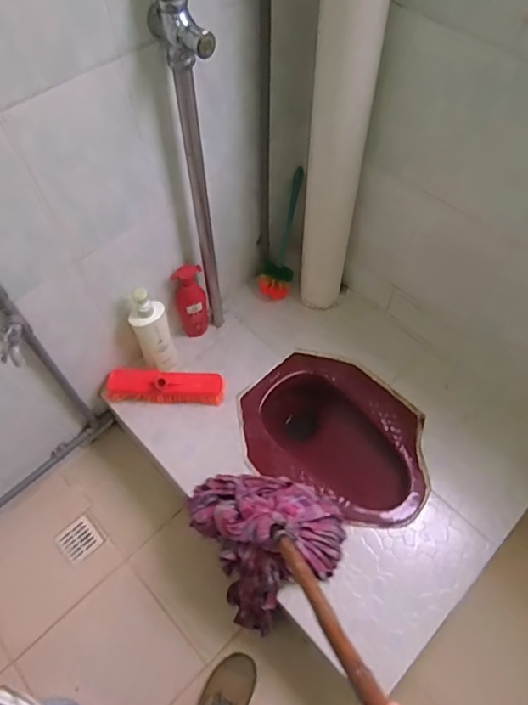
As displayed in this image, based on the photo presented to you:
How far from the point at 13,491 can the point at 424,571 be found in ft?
3.29

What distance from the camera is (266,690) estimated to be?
1.06m

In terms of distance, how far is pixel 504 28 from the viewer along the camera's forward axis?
2.448 ft

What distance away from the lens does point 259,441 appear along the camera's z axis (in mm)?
1178

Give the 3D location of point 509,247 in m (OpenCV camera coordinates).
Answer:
(0.501, -0.214, 0.996)

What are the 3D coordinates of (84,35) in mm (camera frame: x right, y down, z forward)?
(-257, -455, 701)

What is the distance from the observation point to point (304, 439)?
1.27 metres

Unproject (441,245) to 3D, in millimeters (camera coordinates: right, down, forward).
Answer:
(391, -234, 1074)

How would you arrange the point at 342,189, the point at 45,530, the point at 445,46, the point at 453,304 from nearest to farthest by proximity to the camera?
1. the point at 445,46
2. the point at 342,189
3. the point at 453,304
4. the point at 45,530

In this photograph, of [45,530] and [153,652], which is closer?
[153,652]

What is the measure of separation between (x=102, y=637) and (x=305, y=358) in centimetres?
82.4

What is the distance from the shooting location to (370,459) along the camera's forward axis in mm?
1207

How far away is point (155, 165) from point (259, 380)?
1.904 feet

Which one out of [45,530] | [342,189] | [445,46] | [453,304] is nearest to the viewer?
[445,46]

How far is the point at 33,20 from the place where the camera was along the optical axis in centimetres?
64.8

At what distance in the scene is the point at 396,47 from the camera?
2.801 feet

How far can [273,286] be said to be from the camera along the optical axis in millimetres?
1332

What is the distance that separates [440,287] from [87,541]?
1.07 meters

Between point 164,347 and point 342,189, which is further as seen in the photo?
point 164,347

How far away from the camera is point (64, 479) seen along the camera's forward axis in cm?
132.2

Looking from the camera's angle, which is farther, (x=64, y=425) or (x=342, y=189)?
(x=64, y=425)

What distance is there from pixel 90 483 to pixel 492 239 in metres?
1.15

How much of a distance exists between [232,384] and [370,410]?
357mm
